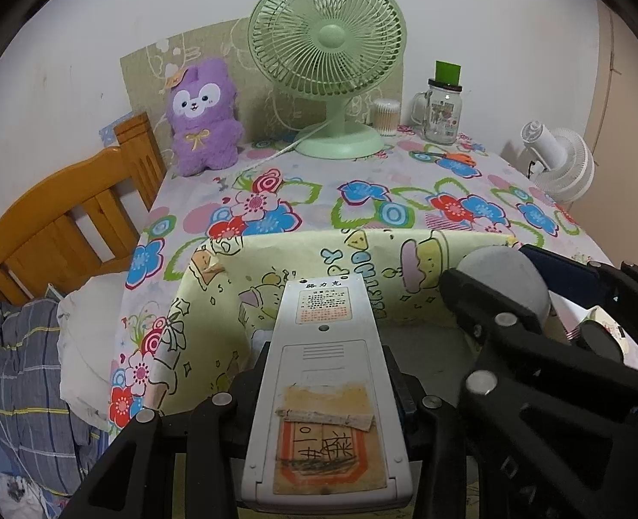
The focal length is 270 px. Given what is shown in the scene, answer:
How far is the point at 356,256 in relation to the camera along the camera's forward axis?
0.477ft

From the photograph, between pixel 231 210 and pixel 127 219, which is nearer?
pixel 231 210

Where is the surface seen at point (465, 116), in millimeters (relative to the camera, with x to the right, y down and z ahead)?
(410, -419, 590)

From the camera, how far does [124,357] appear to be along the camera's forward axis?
0.623 feet

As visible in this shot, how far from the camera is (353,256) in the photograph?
14.5cm

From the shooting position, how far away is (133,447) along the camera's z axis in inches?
1.85

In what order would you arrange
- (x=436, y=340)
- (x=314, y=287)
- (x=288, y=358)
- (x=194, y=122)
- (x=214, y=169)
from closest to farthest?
(x=288, y=358)
(x=314, y=287)
(x=436, y=340)
(x=194, y=122)
(x=214, y=169)

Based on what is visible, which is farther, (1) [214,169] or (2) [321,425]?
(1) [214,169]

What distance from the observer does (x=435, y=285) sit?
0.16m

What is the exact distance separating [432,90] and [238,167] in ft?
1.34

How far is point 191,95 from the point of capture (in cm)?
35.7

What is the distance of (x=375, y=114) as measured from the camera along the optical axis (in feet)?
1.62

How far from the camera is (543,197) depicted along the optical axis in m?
0.35

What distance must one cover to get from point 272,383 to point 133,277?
0.28m

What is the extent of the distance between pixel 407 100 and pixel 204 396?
68.1 centimetres

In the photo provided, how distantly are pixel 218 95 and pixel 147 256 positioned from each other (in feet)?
0.96

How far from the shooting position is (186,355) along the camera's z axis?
0.11 m

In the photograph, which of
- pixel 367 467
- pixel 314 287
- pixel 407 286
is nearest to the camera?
pixel 367 467

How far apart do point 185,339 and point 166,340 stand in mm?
12

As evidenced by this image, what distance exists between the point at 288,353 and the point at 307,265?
0.06 meters

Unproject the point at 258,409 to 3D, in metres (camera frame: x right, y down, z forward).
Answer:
(-0.019, 0.045, 0.070)

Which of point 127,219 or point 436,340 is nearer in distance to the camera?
point 436,340

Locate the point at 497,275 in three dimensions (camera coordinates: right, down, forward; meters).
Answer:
(0.078, 0.005, 0.097)
